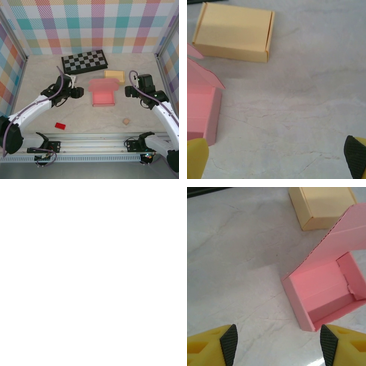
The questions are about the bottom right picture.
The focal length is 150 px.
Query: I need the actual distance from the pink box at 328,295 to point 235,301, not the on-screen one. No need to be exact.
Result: Around 0.18 m.
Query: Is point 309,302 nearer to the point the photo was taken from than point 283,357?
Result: No
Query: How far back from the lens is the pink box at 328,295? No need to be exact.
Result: It's about 0.30 m away.
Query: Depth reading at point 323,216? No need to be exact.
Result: Depth: 0.30 m.
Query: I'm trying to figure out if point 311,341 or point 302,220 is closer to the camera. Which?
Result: The closer one is point 311,341.
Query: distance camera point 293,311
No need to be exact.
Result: The camera is 0.27 m from point 293,311.
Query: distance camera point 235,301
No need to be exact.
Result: Maybe 0.24 m.
